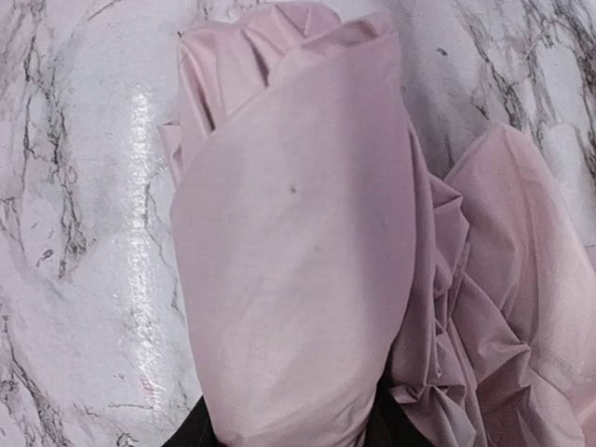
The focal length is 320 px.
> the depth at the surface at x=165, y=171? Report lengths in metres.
Close to 0.113 metres.
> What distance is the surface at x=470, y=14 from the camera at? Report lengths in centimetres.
That's 12.2 centimetres.
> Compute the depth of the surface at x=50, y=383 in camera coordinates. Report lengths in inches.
I'd say 4.2 inches.
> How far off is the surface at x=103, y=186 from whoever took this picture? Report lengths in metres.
0.112 metres, roughly.
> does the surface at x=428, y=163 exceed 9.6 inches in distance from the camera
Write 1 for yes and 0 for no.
0
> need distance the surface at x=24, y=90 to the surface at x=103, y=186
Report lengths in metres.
It comes to 0.078 metres.
